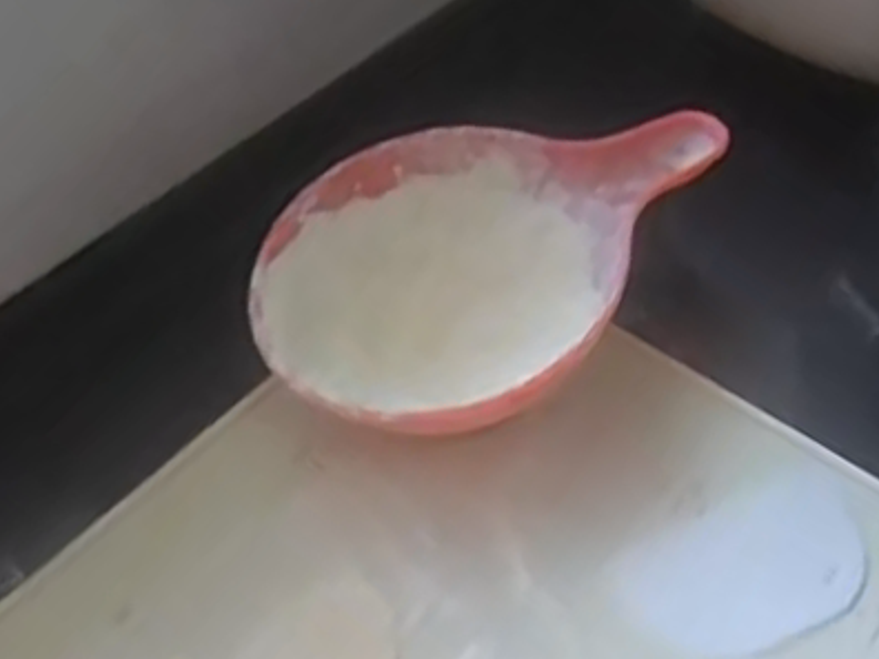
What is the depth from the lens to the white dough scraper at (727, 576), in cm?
56.5
